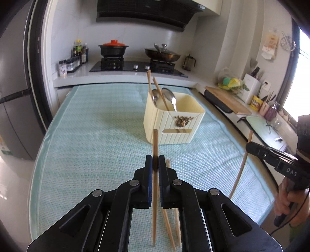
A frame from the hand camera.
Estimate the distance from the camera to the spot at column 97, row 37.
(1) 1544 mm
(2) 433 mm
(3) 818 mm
(3)
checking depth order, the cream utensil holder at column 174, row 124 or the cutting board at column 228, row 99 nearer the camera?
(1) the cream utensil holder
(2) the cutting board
(1)
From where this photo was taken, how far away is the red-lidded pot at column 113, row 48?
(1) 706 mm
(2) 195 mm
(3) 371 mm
(1)
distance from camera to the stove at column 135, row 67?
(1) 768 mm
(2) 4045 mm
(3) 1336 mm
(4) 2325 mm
(1)
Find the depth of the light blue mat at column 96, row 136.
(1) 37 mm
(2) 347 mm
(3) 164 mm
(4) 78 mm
(2)
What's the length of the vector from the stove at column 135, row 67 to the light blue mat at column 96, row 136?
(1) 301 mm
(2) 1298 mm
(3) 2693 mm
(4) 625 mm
(4)
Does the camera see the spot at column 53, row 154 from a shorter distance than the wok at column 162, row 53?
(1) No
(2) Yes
(2)
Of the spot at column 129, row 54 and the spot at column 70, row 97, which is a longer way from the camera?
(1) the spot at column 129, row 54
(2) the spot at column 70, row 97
(1)
